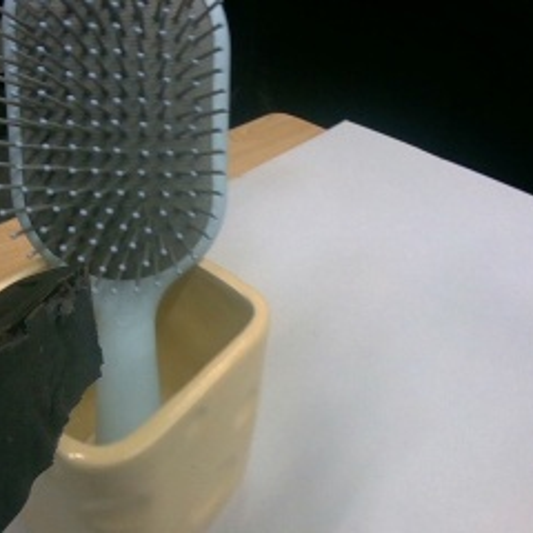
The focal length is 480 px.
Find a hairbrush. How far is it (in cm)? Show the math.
Pixel: (114, 78)
Endpoints: (21, 222), (218, 222)
Size in pixels = 218 - 21 = 197 px
True size ≈ 6.2 cm
Depth = focal length × true size / size in pixels = 480 × 6.2 / 197 = 15.1 cm
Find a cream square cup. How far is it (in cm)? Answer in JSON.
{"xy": [149, 483], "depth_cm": 13.2}
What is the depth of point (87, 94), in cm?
14.6
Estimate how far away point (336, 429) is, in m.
0.261
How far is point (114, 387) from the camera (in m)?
0.171
